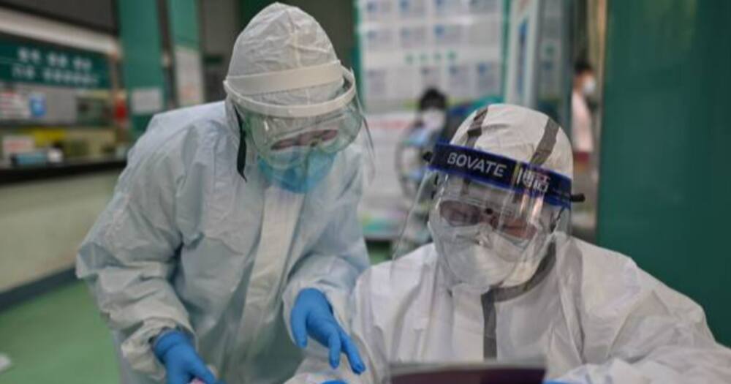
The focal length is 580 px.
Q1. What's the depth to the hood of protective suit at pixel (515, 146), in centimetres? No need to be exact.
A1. Around 92 cm.

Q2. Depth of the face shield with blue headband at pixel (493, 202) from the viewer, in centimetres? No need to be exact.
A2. It's about 92 cm away.

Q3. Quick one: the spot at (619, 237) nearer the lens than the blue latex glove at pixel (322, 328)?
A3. Nope.

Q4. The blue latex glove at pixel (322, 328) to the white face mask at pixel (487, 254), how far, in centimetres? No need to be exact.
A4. Roughly 34 cm.

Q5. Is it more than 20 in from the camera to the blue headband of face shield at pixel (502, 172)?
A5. Yep.

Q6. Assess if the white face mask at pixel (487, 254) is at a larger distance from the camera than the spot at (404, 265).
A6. Nope.

